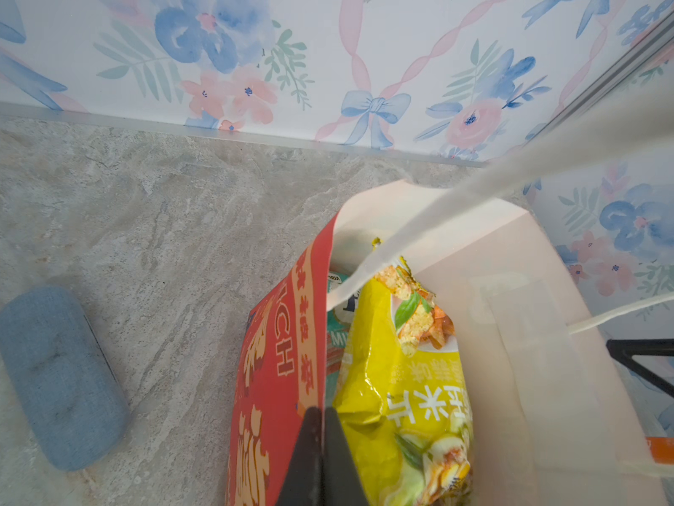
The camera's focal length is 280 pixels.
Please verify whether the lens is less than 300 millimeters from the surface at [194, 208]. nope
Tell me the distance from the viewpoint to the surface at [153, 293]. Answer in mm. A rough figure will do. 320 millimeters
Using depth, how far is the surface at [274, 94] from the surface at [514, 52]? Answer in mm. A rough figure will do. 455 millimeters
For this image, determine the depth of the surface at [514, 52]. Answer in mm. A rough figure will do. 550 millimeters
Depth estimate for the surface at [274, 94], please. Answer in mm. A rough figure will do. 472 millimeters
